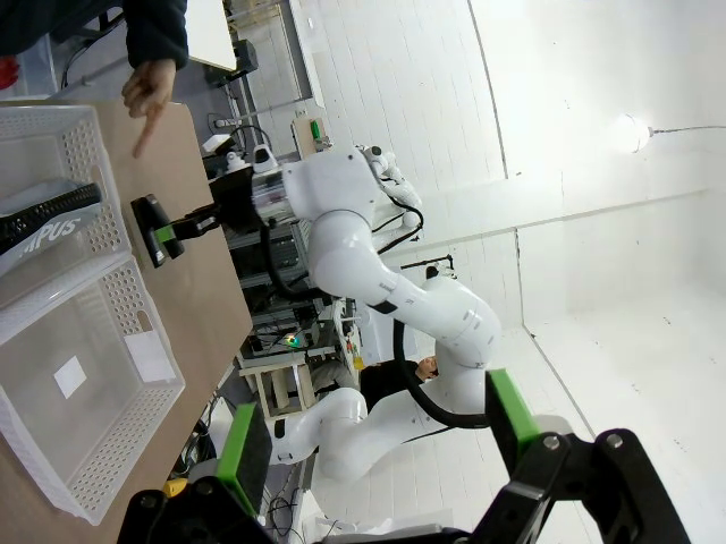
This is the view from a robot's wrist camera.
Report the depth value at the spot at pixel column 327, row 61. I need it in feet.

10.9

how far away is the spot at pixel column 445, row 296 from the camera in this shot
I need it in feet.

2.0

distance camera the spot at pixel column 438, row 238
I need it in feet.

12.5

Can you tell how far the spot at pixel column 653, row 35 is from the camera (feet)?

9.2

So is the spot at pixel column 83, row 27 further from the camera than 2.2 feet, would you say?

Yep.

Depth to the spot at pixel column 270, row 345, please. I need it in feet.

9.3

